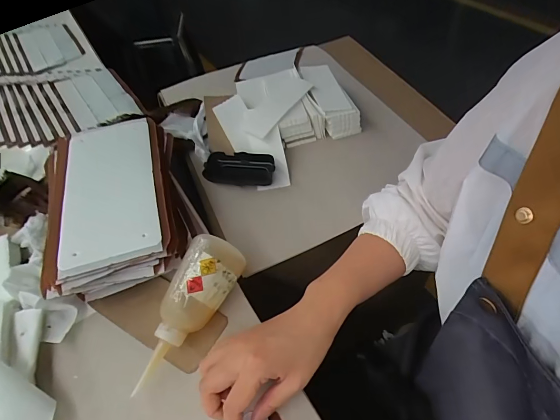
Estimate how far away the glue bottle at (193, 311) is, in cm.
37.1
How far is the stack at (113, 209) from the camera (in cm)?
46.8
